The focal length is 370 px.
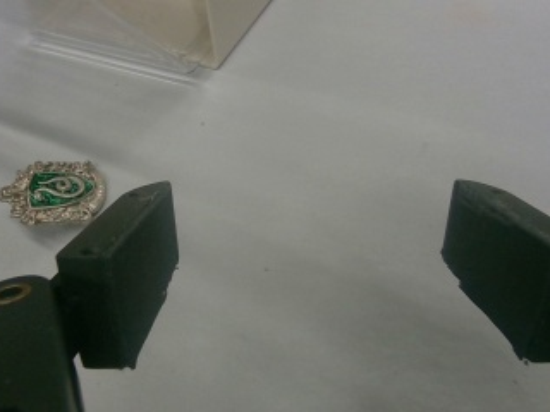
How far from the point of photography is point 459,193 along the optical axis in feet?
0.291

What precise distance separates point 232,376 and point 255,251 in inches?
1.71

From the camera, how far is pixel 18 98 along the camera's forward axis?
203mm

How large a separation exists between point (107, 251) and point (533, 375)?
12.3 cm

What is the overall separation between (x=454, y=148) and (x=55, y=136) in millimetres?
185

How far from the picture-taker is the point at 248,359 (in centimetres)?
12.1

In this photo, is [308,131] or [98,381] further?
[308,131]

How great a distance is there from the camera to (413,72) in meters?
0.177

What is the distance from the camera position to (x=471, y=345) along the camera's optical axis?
115mm

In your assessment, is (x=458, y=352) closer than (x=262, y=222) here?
Yes

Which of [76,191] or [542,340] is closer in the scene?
[542,340]

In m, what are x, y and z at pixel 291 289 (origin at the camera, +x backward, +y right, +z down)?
(-0.131, 0.006, 0.029)

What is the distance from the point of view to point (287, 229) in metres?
0.143

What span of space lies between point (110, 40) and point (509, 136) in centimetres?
21.5

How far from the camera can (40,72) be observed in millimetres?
212

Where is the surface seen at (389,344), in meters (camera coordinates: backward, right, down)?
(-0.118, 0.037, 0.044)

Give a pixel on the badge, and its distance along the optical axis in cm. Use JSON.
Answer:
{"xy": [52, 191], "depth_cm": 15.2}

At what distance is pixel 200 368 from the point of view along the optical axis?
122 mm
